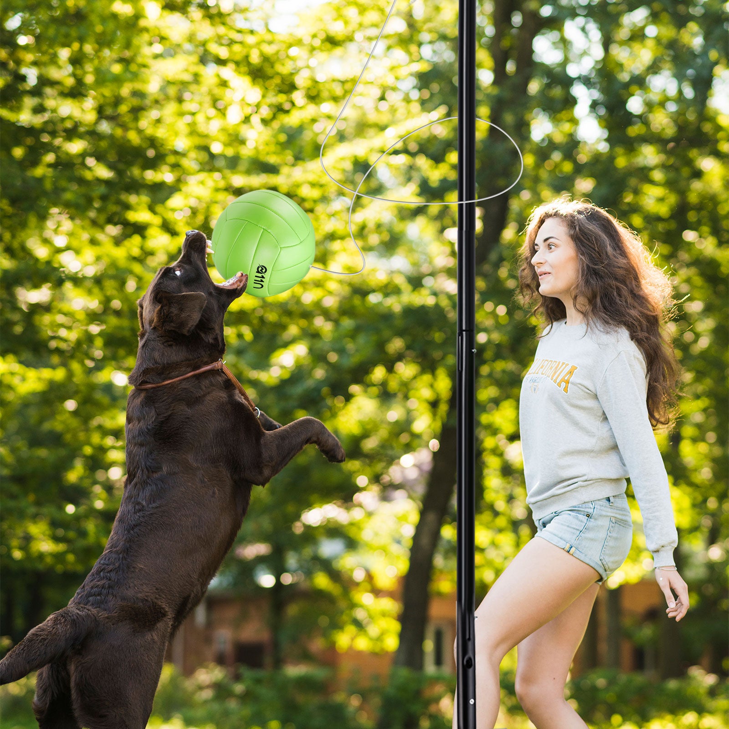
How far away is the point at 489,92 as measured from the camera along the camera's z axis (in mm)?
10016

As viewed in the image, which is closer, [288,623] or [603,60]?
[603,60]

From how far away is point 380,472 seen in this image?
12.2m

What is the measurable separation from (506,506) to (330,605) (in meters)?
5.35

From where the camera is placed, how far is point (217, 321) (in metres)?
2.96

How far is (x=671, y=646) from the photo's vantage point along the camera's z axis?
14.9m

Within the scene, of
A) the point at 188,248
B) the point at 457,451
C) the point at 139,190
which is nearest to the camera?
the point at 457,451

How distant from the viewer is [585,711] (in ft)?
37.4

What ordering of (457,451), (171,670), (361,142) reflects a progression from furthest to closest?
(171,670)
(361,142)
(457,451)

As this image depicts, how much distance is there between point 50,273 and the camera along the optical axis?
7.85 metres

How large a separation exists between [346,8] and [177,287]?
7411 millimetres

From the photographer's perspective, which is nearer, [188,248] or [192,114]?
[188,248]

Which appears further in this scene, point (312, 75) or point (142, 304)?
point (312, 75)

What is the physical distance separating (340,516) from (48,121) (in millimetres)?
9241

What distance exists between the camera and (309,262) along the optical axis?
10.6 ft

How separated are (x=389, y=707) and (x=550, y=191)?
6.80 metres

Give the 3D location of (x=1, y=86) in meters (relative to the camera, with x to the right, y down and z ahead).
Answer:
(-3.44, -2.64, 7.70)

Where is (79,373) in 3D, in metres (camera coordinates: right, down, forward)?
(-3.09, 0.10, 8.82)

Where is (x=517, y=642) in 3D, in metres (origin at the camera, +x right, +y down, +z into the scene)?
(0.49, 0.90, 2.62)

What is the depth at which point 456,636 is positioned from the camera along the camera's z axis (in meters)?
2.58

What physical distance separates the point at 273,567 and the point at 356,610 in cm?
179

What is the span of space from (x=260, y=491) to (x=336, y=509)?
274cm

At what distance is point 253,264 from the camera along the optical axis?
10.3 ft
